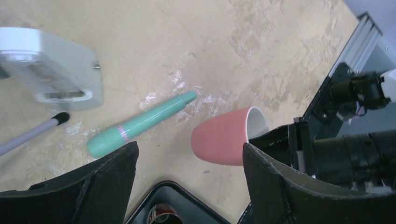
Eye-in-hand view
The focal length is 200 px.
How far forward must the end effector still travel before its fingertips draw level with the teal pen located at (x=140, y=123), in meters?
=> 0.165 meters
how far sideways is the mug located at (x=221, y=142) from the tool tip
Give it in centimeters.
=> 3.6 centimeters right
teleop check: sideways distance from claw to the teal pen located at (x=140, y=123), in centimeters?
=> 10.8 centimeters left
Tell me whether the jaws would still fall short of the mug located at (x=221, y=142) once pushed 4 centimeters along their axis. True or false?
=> True
